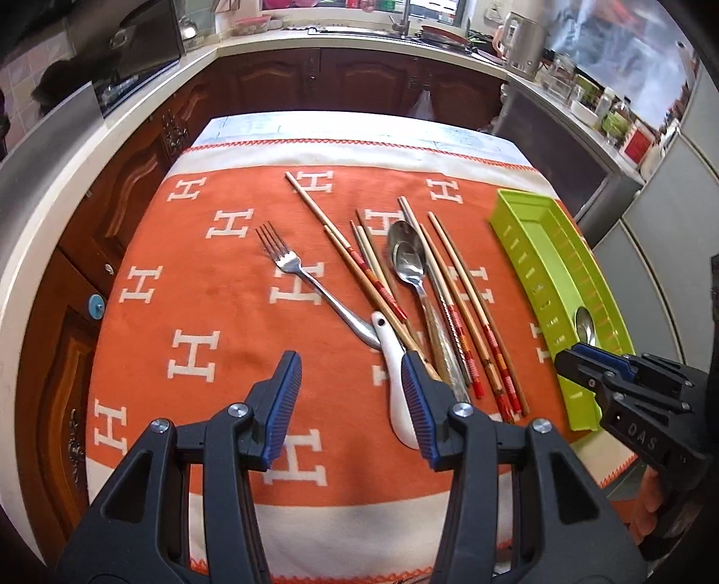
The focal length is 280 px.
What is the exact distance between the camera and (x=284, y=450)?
0.572 feet

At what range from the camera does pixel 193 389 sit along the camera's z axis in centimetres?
18.9

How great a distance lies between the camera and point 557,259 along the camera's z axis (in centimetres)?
30.9

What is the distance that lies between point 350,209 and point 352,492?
0.279m

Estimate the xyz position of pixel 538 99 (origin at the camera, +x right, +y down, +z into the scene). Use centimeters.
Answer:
(62.9, -62.1, 63.0)

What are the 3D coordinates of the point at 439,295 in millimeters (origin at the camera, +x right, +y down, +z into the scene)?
(82, 12, 255)

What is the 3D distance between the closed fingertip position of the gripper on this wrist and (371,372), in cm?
9.3

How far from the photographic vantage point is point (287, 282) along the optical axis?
25.1 cm

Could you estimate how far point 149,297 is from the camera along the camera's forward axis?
22.5 cm

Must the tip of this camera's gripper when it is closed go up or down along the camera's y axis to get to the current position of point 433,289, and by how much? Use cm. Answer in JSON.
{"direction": "up", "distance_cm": 2.9}

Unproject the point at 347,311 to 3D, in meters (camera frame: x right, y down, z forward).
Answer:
(-0.004, 0.024, 0.240)

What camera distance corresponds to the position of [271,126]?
419mm

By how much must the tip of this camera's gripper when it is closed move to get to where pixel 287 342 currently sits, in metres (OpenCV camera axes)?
(-0.053, 0.014, 0.091)

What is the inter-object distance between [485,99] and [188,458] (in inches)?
49.78

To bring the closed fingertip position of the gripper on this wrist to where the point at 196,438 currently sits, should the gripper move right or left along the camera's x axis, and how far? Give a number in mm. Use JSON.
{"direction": "left", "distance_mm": 48}

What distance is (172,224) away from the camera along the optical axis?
0.277 metres

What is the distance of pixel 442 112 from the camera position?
909mm

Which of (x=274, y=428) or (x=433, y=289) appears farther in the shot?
(x=433, y=289)

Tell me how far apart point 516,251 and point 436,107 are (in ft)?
2.936

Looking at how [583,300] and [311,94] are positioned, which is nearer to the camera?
[583,300]

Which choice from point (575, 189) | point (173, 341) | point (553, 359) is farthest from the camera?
point (575, 189)

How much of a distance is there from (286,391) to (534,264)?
276 millimetres

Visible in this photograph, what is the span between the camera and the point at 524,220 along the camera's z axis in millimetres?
341

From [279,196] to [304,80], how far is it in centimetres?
73.1

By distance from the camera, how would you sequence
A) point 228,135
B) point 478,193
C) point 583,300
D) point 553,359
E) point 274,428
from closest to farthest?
point 274,428, point 553,359, point 583,300, point 478,193, point 228,135

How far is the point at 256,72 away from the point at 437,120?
70.7 cm
